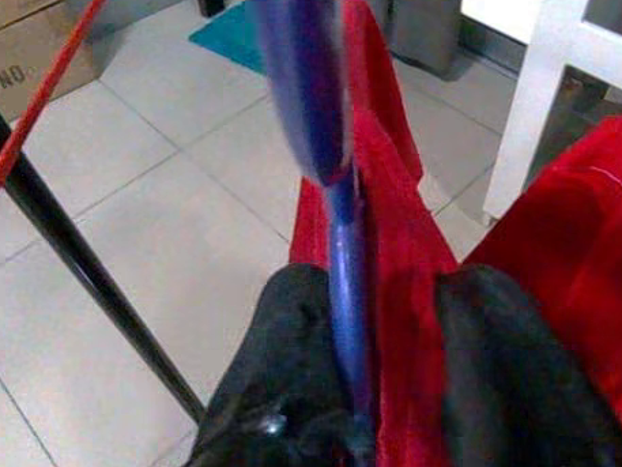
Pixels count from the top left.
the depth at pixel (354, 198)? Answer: 6.7 cm
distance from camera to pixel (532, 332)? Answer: 6.9 cm
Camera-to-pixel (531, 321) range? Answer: 7.1 cm
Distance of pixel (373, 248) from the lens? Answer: 8.2 cm
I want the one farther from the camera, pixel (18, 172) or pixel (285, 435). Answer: pixel (18, 172)
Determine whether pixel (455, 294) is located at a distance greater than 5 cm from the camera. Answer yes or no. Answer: yes
